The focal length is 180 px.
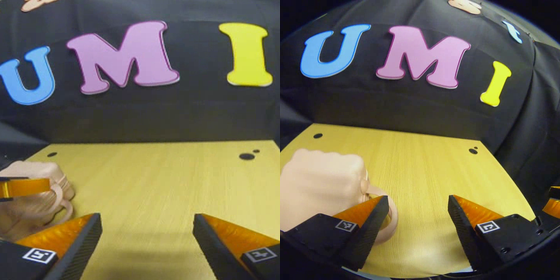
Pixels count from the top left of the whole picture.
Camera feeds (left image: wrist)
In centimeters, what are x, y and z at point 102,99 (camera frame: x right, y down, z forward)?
(-14.8, -18.5, 69.9)

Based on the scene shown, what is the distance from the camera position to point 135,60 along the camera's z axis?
1.885 ft

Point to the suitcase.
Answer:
(27,209)

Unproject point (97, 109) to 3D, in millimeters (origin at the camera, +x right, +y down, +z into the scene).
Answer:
(-174, -148, 732)

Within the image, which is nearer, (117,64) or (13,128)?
(117,64)

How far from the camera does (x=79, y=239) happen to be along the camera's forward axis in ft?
0.310

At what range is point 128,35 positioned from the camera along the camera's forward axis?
20.41 inches

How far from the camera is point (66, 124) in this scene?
81.2 cm

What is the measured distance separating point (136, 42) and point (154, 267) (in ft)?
2.341

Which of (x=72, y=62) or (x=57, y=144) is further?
(x=57, y=144)

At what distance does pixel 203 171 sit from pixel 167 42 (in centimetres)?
49.6

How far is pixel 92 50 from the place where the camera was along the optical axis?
0.571 metres

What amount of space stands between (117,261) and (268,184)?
467 millimetres

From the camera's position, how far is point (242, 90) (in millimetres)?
548

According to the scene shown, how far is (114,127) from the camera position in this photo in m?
0.772

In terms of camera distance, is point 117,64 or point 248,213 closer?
point 248,213

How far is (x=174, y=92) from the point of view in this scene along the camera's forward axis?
62.5cm

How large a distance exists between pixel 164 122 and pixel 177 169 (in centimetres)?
23.0
